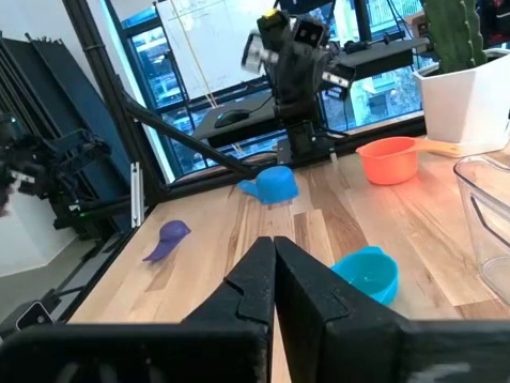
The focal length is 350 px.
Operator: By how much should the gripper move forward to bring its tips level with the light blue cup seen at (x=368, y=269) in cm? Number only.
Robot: 20.1
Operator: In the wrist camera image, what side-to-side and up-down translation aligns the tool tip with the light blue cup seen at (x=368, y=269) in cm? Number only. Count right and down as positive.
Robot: +11.4, +13.7
